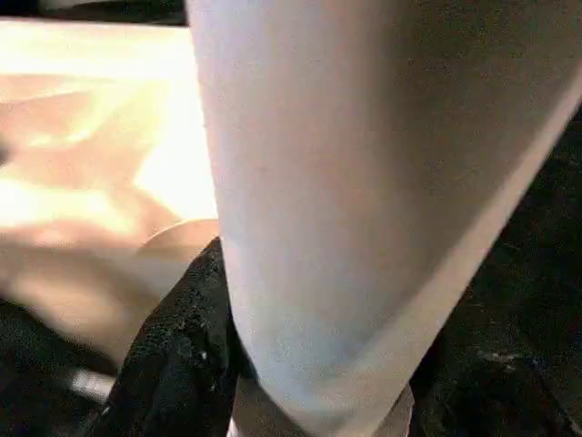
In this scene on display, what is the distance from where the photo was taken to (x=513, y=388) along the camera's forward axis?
6.2cm

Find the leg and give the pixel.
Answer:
[363,182]
